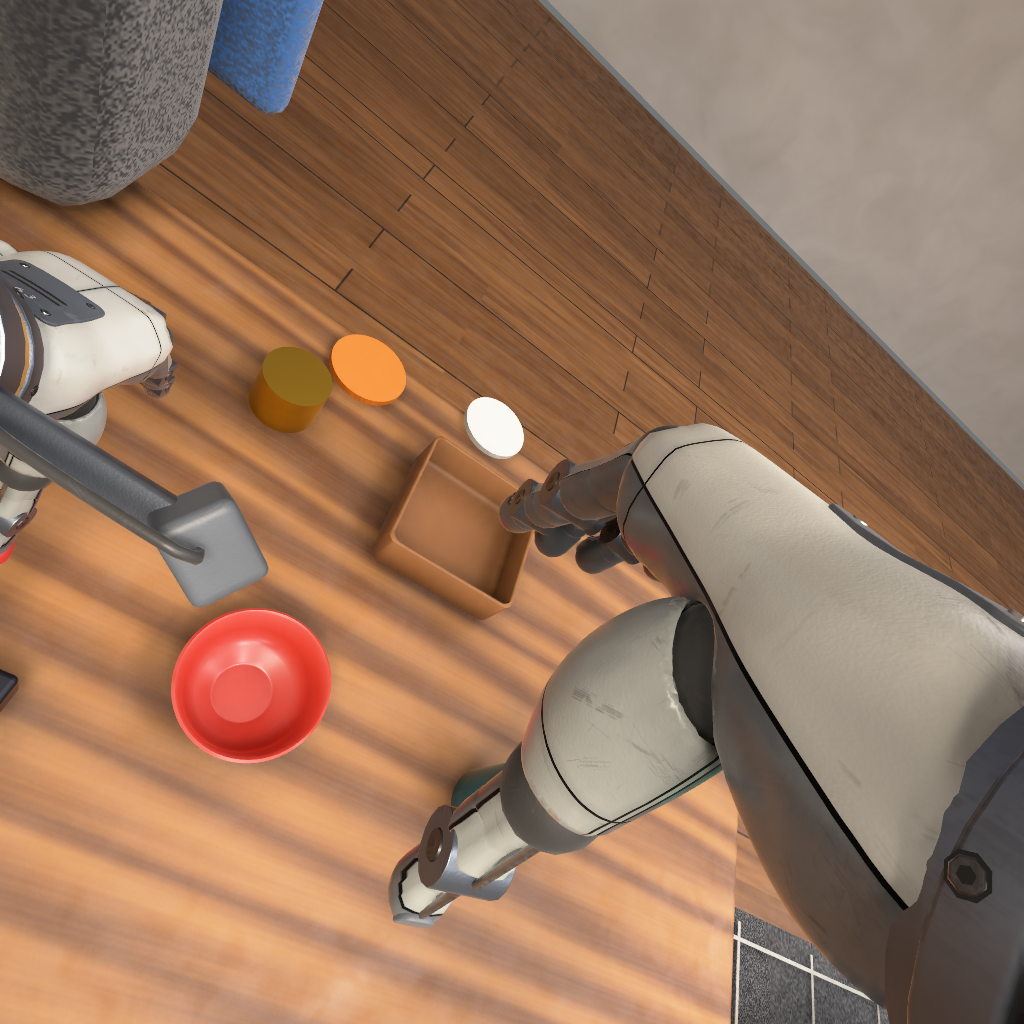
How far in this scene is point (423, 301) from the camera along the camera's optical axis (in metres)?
1.928

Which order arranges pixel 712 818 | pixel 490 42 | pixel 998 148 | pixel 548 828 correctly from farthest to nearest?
pixel 998 148, pixel 490 42, pixel 712 818, pixel 548 828

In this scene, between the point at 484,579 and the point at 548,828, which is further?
the point at 484,579

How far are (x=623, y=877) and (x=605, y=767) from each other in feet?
2.013

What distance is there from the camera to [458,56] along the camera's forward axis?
2667 mm

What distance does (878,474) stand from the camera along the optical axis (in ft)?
11.259

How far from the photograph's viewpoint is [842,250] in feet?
13.404

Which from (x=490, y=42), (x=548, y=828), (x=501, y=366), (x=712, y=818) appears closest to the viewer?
(x=548, y=828)

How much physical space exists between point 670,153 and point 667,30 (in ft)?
2.010

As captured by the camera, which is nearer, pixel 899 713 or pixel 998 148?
pixel 899 713

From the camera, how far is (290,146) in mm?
1873

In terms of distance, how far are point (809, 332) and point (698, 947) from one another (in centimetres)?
377.5

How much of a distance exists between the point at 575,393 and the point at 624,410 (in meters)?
0.234

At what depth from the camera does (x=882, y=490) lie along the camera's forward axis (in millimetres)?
3373

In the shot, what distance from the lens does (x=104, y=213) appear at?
588 mm

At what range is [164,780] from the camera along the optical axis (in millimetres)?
439

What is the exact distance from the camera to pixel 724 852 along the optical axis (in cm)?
70.2

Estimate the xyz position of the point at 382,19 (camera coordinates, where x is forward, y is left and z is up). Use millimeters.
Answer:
(2445, 507, 1927)

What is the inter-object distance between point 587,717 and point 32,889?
0.457 meters

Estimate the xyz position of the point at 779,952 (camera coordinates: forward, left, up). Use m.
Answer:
(1.672, -0.716, -1.179)

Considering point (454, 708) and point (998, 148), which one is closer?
point (454, 708)

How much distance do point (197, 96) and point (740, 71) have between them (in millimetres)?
3920

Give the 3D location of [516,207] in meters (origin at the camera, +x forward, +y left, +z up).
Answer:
(2.445, -0.018, 1.192)
